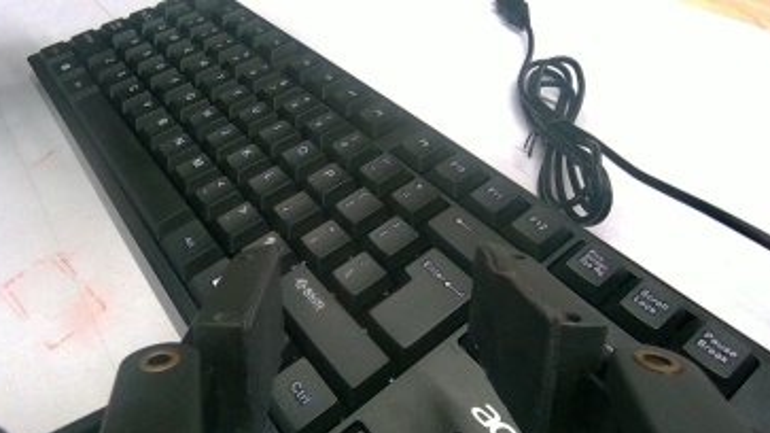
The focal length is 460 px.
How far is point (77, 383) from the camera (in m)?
0.155
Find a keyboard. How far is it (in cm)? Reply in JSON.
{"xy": [251, 151], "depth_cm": 19.3}
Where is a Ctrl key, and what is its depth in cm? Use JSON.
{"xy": [304, 400], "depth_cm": 12.8}
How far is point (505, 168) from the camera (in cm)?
21.0
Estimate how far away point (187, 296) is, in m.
0.157
